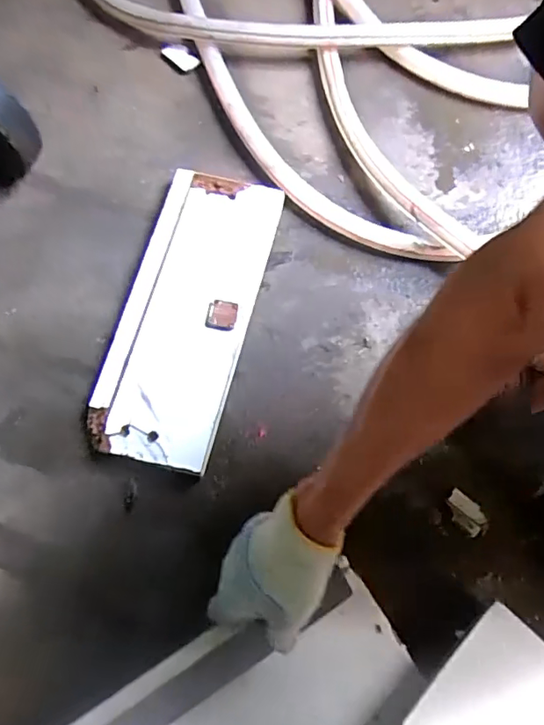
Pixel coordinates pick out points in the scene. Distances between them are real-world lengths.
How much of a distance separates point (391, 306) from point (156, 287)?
297 mm

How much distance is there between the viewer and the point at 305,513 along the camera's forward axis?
16.78 inches

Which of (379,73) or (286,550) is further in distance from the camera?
(379,73)

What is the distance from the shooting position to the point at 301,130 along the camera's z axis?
786 millimetres

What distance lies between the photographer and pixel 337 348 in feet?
2.195

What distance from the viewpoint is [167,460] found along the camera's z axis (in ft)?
1.970

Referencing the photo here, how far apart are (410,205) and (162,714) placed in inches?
25.09

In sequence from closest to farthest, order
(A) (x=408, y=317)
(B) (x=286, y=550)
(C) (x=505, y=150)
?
(B) (x=286, y=550) → (A) (x=408, y=317) → (C) (x=505, y=150)

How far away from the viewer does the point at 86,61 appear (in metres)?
0.837

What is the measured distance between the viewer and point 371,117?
778mm

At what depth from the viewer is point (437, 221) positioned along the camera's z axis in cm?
68.4

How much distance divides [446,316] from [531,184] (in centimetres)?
52.1

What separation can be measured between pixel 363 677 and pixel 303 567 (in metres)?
0.187

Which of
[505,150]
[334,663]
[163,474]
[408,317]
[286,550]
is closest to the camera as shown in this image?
[286,550]

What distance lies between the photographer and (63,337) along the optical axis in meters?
0.668

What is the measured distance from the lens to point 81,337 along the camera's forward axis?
2.208 ft

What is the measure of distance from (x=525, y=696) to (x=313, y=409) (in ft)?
1.163

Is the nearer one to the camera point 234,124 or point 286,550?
point 286,550

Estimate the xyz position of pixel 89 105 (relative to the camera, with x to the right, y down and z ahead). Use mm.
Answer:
(-267, -374, 801)

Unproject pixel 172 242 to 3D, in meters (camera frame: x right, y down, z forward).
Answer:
(-0.130, -0.157, 0.709)

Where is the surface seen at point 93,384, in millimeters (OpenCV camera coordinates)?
(-217, 27, 655)

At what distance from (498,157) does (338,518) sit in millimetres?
600

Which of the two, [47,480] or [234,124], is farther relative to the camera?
[234,124]
